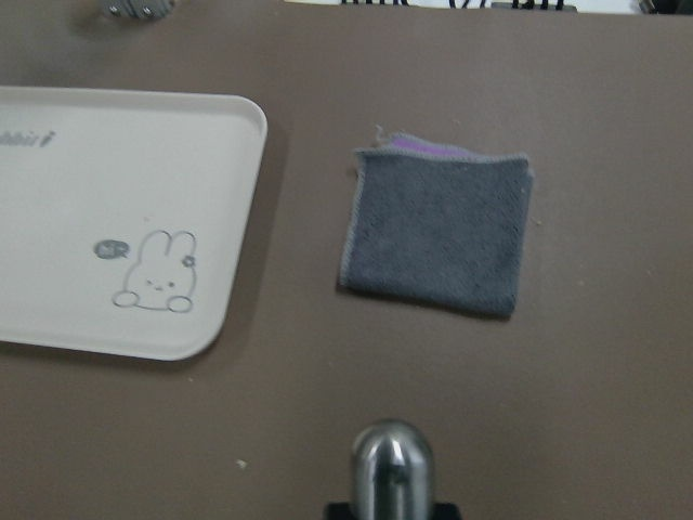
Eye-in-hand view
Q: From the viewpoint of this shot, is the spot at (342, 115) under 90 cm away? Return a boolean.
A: true
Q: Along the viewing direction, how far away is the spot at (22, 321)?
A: 36 cm
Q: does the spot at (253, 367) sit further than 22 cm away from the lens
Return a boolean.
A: true
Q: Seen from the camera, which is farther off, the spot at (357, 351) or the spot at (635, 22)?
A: the spot at (635, 22)
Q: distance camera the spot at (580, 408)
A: 31 cm
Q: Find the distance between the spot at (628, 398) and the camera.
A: 31 cm
